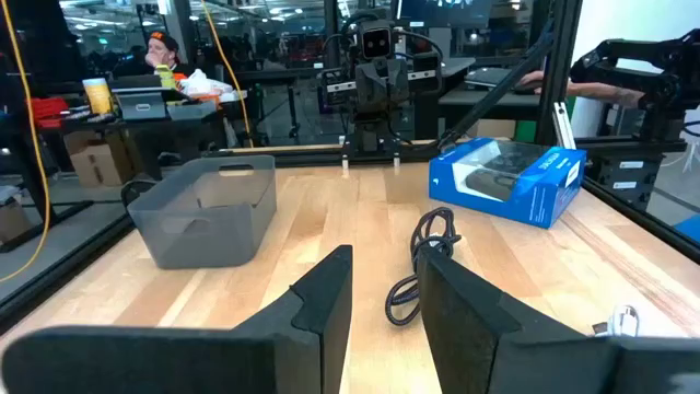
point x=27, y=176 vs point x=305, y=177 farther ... point x=27, y=176
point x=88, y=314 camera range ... 35.3 cm
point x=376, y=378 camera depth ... 27.2 cm
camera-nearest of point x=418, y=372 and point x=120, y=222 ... point x=418, y=372
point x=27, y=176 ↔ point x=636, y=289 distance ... 312.6 cm
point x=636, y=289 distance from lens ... 35.1 cm
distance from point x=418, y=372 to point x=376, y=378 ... 3.3 cm
